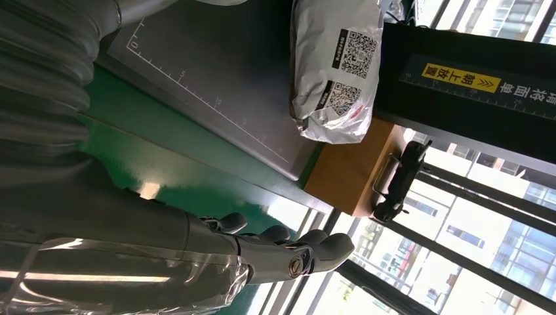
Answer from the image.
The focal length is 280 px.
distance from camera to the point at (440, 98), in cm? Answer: About 39.9 centimetres.
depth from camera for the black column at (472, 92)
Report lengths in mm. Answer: About 388 millimetres.
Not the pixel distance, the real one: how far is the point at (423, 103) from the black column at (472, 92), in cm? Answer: About 6.3 centimetres.
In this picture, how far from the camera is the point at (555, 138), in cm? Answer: About 35.1 centimetres.
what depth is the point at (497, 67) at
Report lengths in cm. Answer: About 38.5 centimetres.
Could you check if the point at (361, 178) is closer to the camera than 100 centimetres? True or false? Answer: True.
